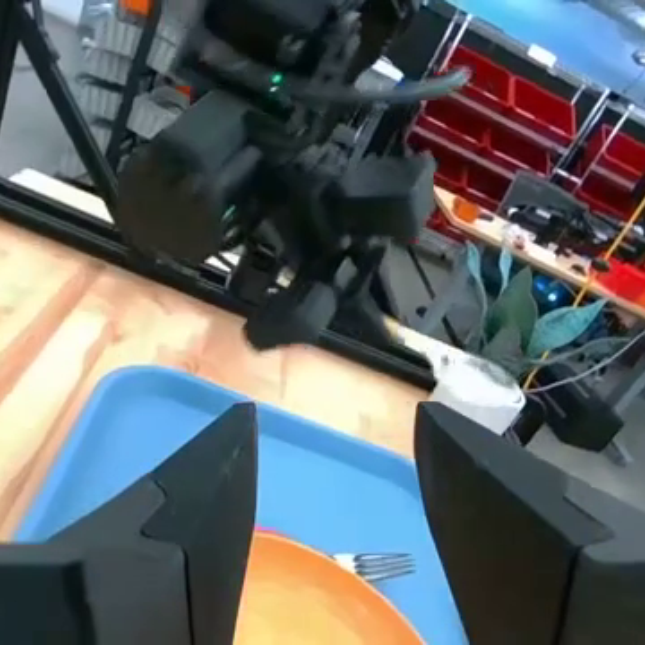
Prompt: In gripper-forward terms, how far away is the fork from the tips (millimeters)? Answer in JSON.
Response: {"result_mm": 256}

Prompt: Measure how far the fork sits above or below the gripper's centerline in the wrist view. [millimeters] Answer in JSON. Use signs: + is up.
Response: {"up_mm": -274}

Prompt: Is the plate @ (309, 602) less than 200 mm from where the fingers end? Answer in JSON.
Response: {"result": false}

Prompt: Tell me the sideways offset of the fork relative to the end effector. [millimeters] Answer in JSON. Count right as positive.
Response: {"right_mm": 64}

